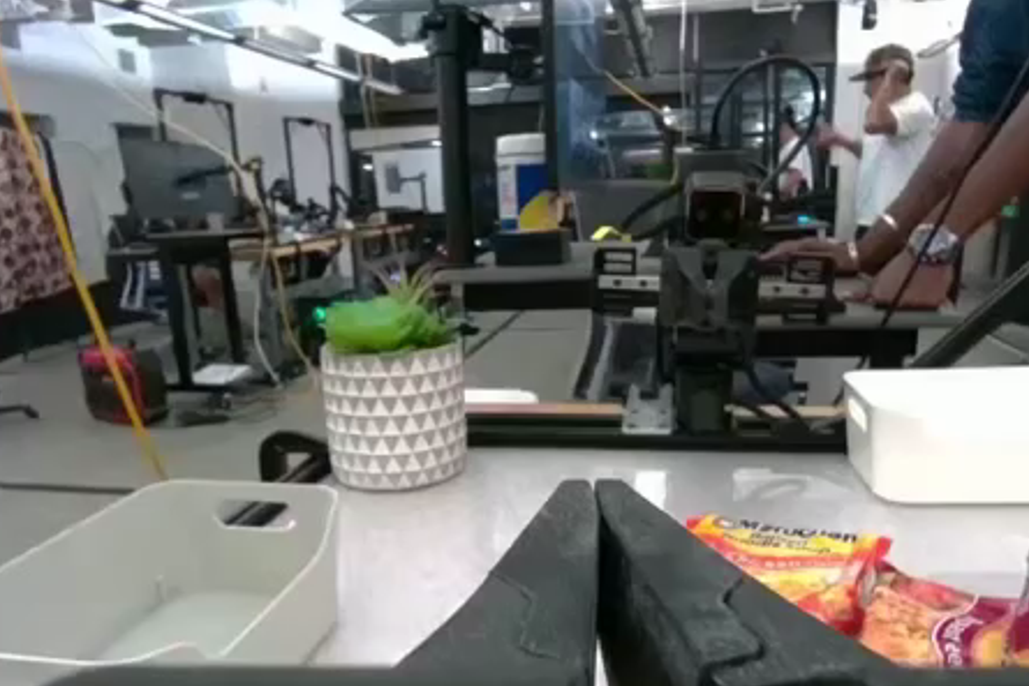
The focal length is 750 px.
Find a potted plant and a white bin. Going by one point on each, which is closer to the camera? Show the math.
Potted plant: pixel (389, 356), depth ≈ 64.5 cm
White bin: pixel (970, 435), depth ≈ 56.7 cm
Comparison: 56.7 < 64.5
Answer: white bin
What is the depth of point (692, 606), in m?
0.069
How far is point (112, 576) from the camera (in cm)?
45.0
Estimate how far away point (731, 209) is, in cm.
58.9
